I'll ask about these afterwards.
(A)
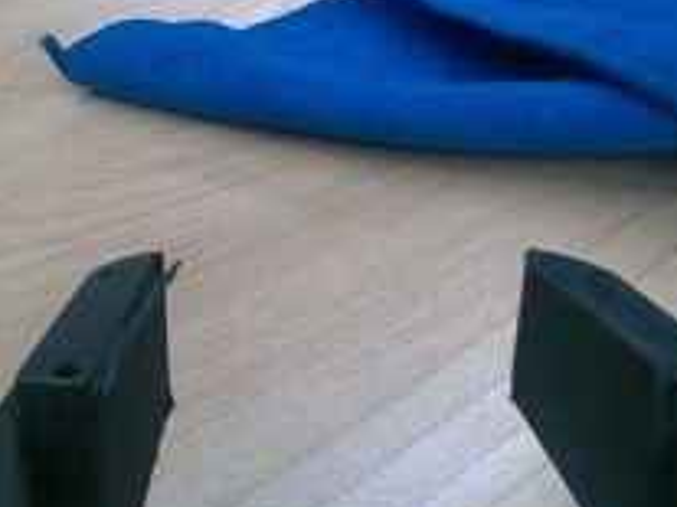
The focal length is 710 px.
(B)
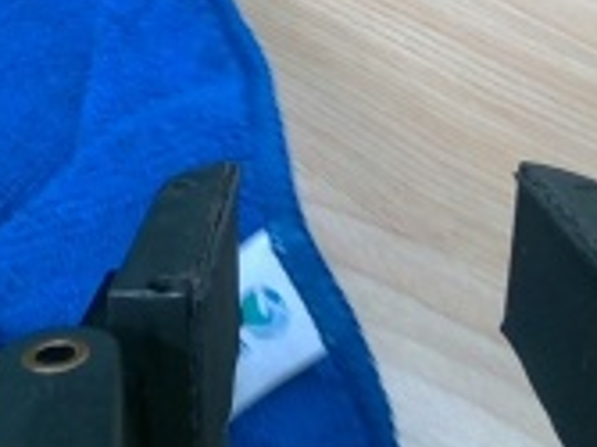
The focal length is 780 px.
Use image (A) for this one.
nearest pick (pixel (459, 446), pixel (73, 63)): pixel (459, 446)
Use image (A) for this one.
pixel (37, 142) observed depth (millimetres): 203
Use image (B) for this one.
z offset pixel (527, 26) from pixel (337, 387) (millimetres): 58
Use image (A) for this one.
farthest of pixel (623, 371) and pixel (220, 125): pixel (220, 125)
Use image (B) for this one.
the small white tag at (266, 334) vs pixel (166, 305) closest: pixel (166, 305)
